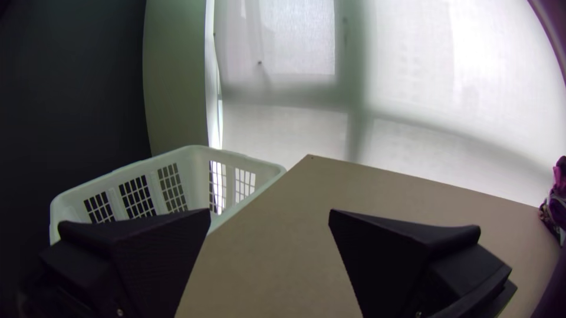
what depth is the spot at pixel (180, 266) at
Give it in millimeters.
71 millimeters
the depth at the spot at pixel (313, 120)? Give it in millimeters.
620 millimeters
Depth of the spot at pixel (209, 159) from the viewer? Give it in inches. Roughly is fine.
26 inches
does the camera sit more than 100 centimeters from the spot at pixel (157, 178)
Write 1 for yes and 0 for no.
0
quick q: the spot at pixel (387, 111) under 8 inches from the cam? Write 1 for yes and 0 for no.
0
